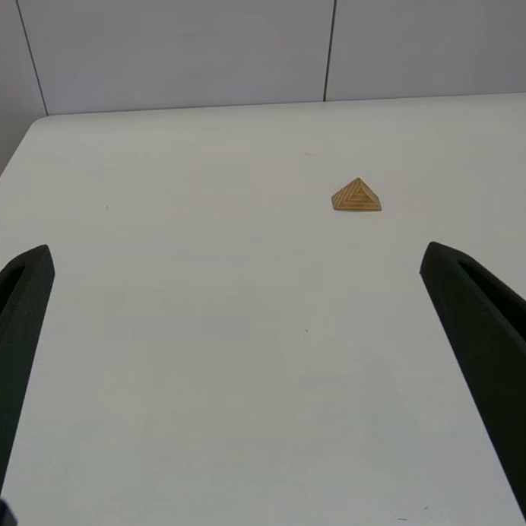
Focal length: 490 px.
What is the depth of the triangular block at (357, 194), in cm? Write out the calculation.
True span ≈ 4.0 cm
Endpoints: (334, 194), (375, 194)
Span in pixels = 375 - 334 = 41 px
Distance = focal length × true span / span in pixels = 490 × 4.0 / 41 = 47.8 cm
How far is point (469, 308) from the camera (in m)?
0.10
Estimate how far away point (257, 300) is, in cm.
40.5
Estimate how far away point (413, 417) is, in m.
0.32
